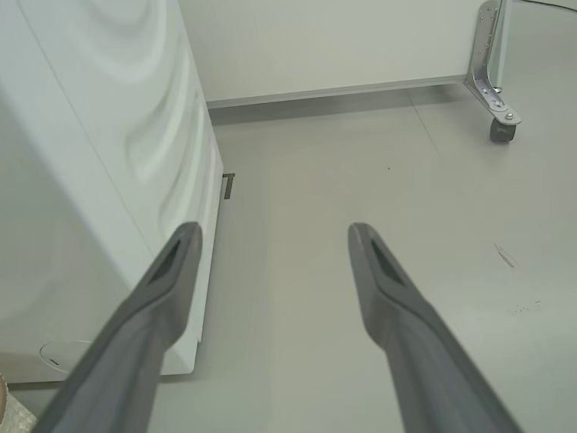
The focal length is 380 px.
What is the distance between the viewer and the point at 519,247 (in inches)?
24.14

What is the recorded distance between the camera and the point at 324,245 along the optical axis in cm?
65.1

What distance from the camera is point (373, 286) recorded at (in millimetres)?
92

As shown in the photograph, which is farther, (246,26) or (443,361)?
(246,26)

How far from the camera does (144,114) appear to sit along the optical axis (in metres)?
0.41

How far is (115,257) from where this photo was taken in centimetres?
30.7

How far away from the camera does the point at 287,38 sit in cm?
79.5

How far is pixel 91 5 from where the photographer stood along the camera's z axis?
1.014 feet

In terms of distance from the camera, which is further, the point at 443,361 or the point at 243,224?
the point at 243,224

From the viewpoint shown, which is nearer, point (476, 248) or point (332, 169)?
point (476, 248)

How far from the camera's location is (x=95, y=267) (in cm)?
30.6

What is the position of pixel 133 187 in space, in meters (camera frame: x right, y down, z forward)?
(-0.154, -0.030, 0.355)

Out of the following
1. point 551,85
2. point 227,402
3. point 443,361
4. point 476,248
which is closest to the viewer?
point 443,361

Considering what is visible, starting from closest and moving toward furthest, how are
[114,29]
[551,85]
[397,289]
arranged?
[397,289], [114,29], [551,85]

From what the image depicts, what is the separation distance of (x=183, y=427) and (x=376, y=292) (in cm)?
46.1

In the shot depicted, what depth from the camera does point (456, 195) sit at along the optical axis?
0.71 meters

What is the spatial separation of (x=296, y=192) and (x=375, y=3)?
40.4cm

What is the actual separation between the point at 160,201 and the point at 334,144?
531 mm

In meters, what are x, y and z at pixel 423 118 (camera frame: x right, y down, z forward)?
(0.308, -0.231, 0.902)

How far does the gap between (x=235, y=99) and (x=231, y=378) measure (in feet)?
2.09

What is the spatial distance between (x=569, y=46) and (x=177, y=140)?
1189 millimetres

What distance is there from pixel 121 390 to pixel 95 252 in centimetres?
26.8

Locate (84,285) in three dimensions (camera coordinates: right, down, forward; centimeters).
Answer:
(-18.8, 6.2, 32.2)
